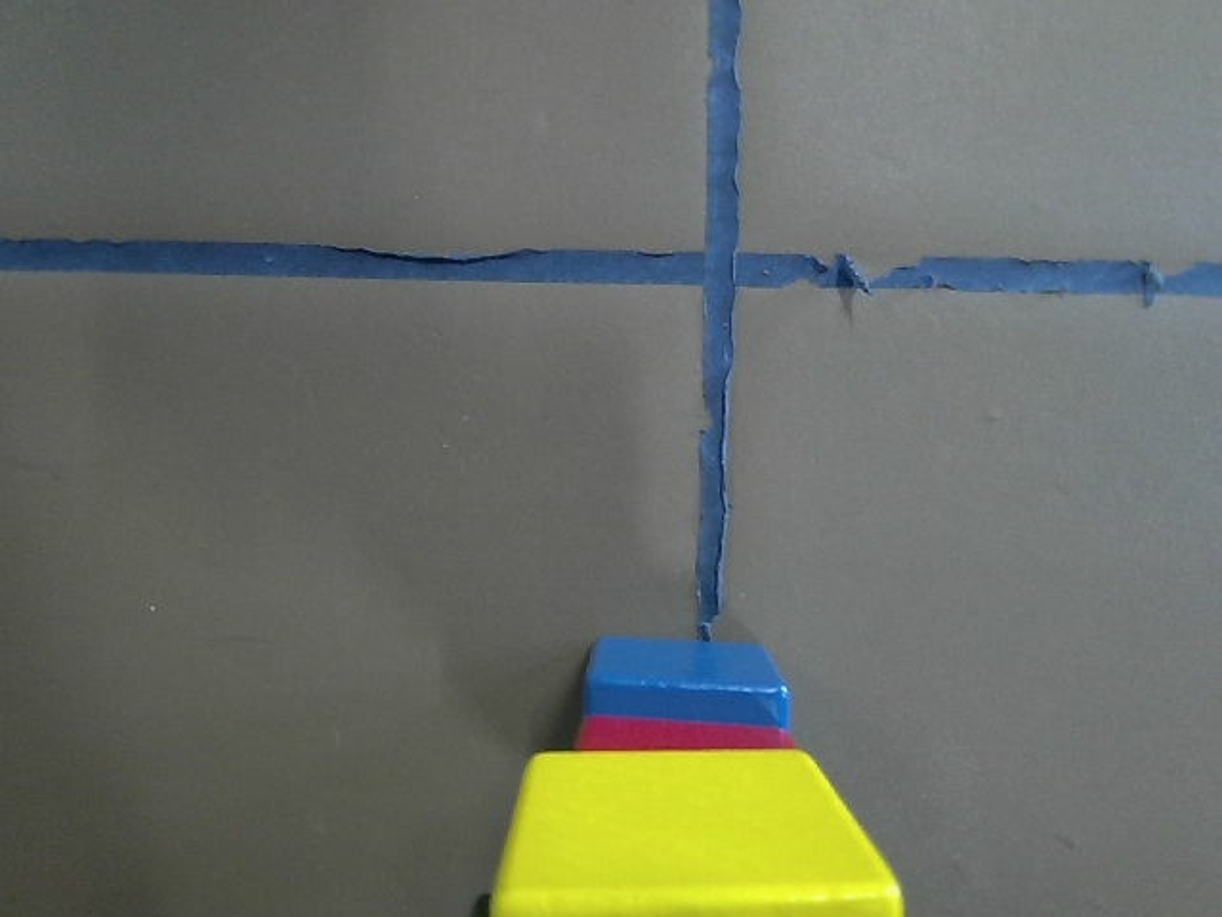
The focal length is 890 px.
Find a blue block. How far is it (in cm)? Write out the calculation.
Location: (663, 679)
Endpoints: (586, 673), (788, 688)
Size in the image = √((788 − 586)² + (688 − 673)²) = 203 px
True size ≈ 4.9 cm
Depth = focal length × true size ÷ size in the image = 890 × 4.9 ÷ 203 = 21.5 cm
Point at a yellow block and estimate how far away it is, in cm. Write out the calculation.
Location: (621, 831)
Endpoints: (510, 833), (863, 833)
Size in the image = 863 − 510 = 353 px
True size ≈ 5.2 cm
Depth = focal length × true size ÷ size in the image = 890 × 5.2 ÷ 353 = 13.1 cm
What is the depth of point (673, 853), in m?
0.126
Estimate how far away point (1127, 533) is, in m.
0.258
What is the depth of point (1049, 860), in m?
0.260
